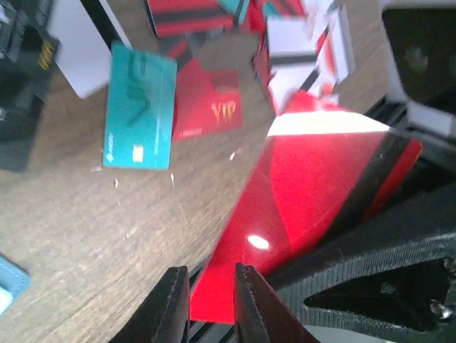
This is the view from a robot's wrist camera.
Which side of centre would the teal VIP card @ (x=139, y=111) appear on in a copy of this photo wrongly mirrored left-to-right once, right or left?

Right

Compared with panning left, does panning the camera right carry more or less chance of the teal VIP card @ (x=139, y=111) blocking the middle of the view?

Less

